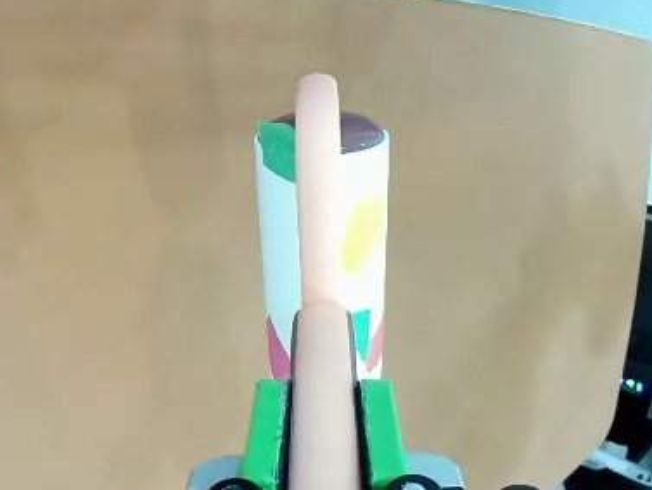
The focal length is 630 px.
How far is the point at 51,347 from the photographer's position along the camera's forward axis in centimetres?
28.2

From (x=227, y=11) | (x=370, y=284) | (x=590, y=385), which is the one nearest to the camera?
(x=370, y=284)

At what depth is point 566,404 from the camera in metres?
0.726

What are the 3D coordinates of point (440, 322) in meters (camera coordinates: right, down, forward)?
(0.092, 0.062, 0.497)

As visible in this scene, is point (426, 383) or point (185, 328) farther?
point (426, 383)

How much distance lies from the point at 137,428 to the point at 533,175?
1.334 ft

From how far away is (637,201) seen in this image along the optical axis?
0.757 meters

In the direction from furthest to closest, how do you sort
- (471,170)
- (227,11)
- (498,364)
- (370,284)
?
(498,364)
(471,170)
(227,11)
(370,284)

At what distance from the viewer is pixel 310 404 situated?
0.446ft

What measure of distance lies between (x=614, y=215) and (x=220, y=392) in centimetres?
55.5

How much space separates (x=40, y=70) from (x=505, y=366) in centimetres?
49.4

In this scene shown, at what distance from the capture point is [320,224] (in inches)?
6.39

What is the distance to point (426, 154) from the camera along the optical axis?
44.3 cm

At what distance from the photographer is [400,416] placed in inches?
19.18

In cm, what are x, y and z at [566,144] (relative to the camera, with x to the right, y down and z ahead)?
(23.9, -10.0, 58.9)

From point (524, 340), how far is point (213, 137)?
41.1cm

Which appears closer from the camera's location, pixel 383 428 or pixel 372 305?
pixel 383 428

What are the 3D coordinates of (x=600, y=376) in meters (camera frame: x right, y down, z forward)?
(0.377, 0.179, 0.791)

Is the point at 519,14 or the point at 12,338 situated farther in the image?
the point at 519,14

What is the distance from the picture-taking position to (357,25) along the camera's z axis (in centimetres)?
37.3

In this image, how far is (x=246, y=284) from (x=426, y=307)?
17.4 centimetres

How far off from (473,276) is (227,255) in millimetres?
248

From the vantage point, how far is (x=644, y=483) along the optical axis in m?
1.637
